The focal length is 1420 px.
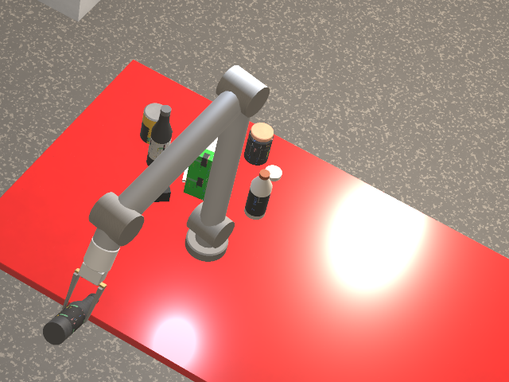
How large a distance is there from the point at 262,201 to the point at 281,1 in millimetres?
1912

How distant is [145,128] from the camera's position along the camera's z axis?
13.709 ft

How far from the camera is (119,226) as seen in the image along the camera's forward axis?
11.086ft

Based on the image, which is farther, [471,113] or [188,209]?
[471,113]

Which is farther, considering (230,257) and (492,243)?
(492,243)

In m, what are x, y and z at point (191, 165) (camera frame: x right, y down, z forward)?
(-0.179, -0.071, 4.031)

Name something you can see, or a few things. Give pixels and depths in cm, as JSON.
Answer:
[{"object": "bottle", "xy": [258, 196], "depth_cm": 402.4}]

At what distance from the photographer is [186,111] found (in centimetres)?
433.4

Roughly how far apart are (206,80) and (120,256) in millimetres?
1605

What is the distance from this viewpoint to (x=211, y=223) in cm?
388.1

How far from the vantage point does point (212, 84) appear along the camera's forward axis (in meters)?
5.405

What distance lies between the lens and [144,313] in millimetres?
3826

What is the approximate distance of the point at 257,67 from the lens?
5.507 metres

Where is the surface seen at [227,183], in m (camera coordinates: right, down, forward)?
(-0.070, -0.020, 3.760)

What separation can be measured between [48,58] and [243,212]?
1546mm

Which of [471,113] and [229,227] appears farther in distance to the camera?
[471,113]

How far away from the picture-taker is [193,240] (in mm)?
3971

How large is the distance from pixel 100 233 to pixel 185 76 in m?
2.063
